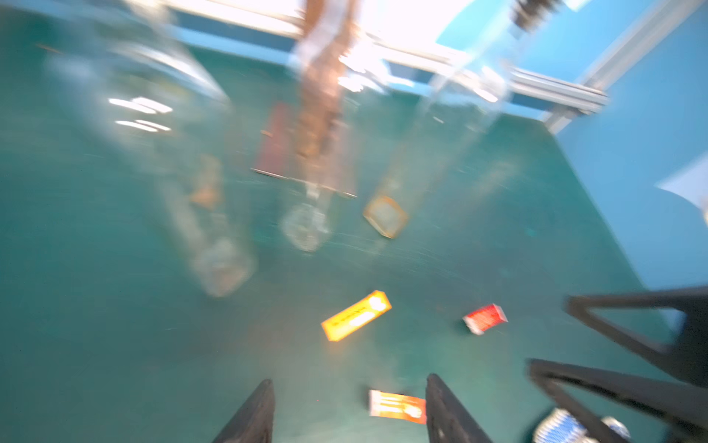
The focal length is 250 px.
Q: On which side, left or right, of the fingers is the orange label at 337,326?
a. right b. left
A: b
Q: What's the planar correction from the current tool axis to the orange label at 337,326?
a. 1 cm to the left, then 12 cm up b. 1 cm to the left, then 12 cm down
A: b
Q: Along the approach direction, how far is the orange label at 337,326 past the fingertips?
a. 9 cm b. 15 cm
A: b
